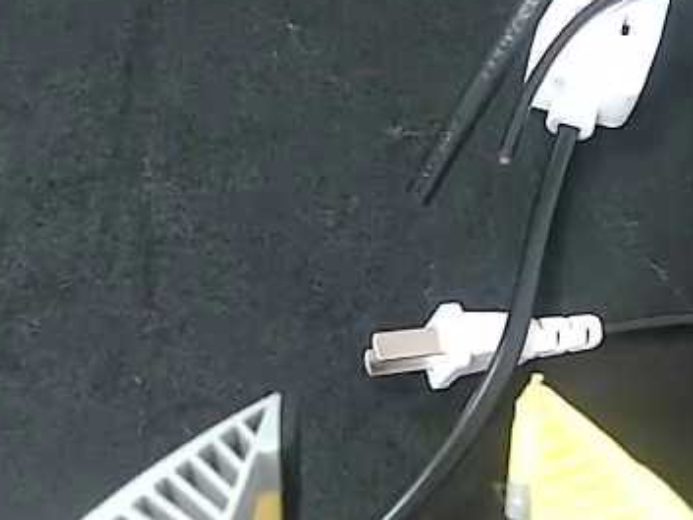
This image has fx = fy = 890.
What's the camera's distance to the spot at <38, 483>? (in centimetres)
19.9cm.
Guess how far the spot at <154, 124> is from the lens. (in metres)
0.232m.
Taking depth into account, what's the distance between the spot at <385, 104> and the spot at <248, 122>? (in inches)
1.4in.
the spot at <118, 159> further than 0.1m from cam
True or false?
True.
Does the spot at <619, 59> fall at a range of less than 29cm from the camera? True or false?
True.
